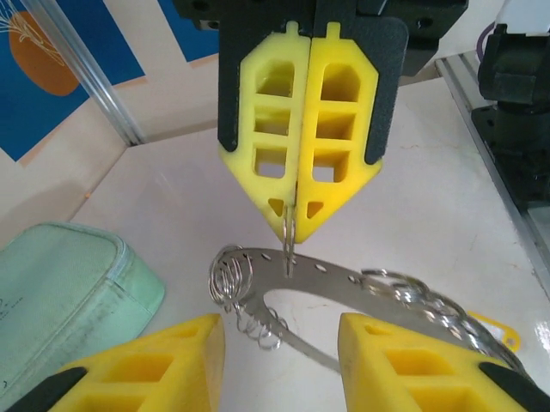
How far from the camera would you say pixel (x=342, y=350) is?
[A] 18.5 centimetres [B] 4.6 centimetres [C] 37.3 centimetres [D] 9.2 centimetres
[D] 9.2 centimetres
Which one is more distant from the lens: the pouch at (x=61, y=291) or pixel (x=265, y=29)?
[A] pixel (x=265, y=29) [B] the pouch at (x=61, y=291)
[B] the pouch at (x=61, y=291)
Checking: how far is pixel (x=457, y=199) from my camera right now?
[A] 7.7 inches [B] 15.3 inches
[B] 15.3 inches
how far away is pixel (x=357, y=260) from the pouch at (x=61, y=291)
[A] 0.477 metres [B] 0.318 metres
[B] 0.318 metres
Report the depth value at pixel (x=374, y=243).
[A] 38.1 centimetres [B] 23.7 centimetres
[A] 38.1 centimetres
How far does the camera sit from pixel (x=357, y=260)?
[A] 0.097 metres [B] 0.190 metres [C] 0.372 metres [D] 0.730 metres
[C] 0.372 metres
